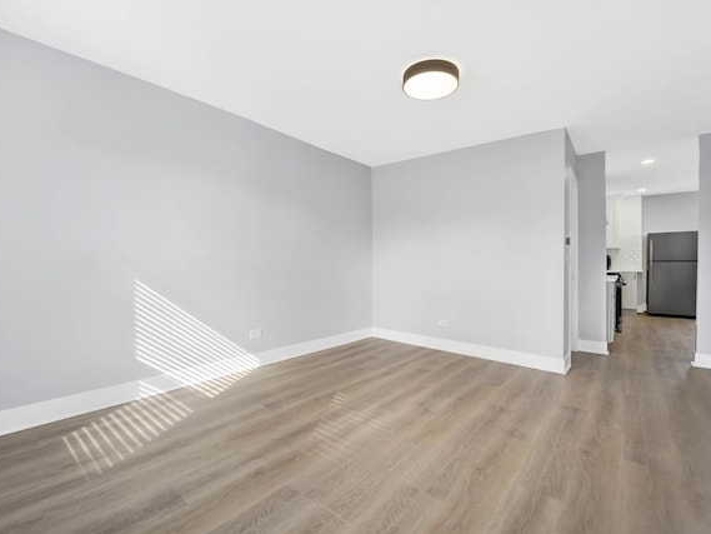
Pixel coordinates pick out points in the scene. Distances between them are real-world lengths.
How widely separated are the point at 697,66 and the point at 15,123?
479cm

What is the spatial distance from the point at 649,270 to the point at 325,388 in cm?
791

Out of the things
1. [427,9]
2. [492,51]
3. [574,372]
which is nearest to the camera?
[427,9]

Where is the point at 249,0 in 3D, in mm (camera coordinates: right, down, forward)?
(-596, -1499, 1818)

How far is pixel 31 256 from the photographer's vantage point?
224 cm

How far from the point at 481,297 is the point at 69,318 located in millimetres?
3955

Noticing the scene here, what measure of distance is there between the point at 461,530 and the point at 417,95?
277 centimetres

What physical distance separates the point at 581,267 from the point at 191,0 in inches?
190

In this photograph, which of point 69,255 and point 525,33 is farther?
point 69,255

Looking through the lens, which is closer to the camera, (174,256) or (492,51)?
(492,51)

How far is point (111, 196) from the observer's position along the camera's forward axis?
257cm

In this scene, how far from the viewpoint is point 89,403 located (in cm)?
246

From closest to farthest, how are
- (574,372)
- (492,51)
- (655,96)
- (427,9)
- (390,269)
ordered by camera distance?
(427,9), (492,51), (655,96), (574,372), (390,269)

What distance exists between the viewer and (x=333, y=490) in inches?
64.7

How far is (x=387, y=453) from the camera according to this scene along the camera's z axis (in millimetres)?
1958

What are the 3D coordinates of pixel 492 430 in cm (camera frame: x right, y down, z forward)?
(95, 113, 220)

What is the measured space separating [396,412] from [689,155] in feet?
17.4

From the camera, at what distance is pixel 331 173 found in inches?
173

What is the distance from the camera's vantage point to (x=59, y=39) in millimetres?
2236

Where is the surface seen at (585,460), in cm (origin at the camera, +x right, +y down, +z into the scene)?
(135, 113, 185)

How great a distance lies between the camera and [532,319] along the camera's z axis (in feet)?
11.6

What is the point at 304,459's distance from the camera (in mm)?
1907

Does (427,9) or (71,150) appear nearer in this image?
(427,9)
